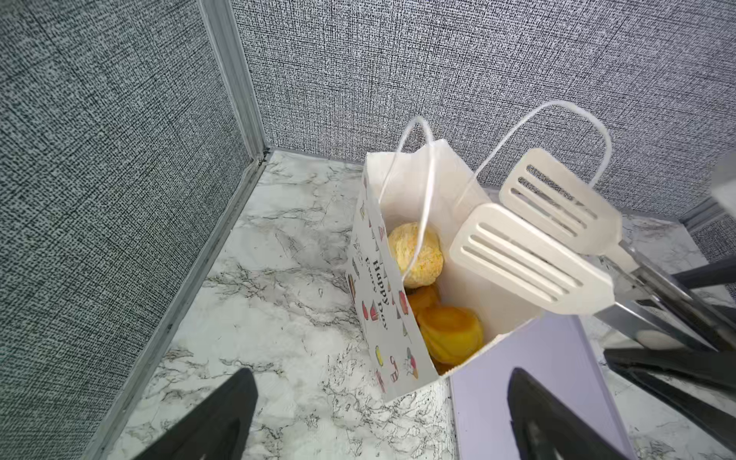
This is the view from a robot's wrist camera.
The round speckled bun at (423, 275) is located 234mm from the end effector's fingertips.
